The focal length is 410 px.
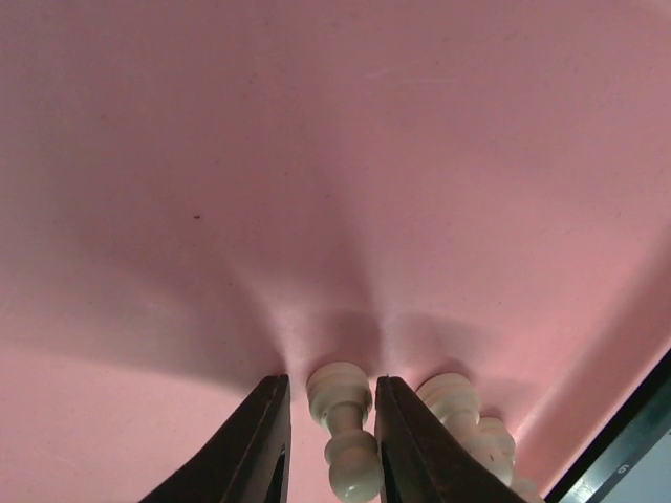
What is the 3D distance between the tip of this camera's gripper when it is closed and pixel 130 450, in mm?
50

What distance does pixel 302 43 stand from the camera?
6.4 cm

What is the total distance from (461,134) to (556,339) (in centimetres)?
6.4

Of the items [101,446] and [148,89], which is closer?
[148,89]

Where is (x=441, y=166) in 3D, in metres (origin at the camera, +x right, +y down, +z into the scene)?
(0.021, -0.017, 0.079)

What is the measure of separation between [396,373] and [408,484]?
40 mm

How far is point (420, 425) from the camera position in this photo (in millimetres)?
67

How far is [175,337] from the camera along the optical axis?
0.278ft

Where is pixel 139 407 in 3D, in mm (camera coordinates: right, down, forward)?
(-43, 34, 91)

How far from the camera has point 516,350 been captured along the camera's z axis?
10.6cm

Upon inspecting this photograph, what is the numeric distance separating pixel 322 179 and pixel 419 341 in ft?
0.155

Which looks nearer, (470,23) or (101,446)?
(470,23)

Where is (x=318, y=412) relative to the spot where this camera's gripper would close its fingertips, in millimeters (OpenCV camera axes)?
(-4, 1, -4)

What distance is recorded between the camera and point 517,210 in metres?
0.086

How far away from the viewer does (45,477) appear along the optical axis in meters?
0.095

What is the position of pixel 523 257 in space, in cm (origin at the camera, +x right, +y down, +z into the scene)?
(4.4, 0.1, 9.2)

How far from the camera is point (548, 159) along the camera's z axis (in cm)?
8.2

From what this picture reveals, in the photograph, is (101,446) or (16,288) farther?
(101,446)

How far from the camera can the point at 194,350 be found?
0.087 m

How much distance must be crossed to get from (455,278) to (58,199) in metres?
0.079

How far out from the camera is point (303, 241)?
80mm

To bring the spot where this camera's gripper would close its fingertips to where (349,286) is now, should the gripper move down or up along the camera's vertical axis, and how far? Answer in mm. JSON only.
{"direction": "up", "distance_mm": 27}

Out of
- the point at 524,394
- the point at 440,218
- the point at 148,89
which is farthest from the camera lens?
the point at 524,394

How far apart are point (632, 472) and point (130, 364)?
0.471ft

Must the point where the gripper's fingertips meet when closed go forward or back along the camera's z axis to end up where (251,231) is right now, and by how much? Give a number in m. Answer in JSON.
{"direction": "back", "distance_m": 0.018}

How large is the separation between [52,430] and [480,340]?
0.101 m

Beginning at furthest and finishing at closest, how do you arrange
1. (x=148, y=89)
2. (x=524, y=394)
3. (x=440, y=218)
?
1. (x=524, y=394)
2. (x=440, y=218)
3. (x=148, y=89)
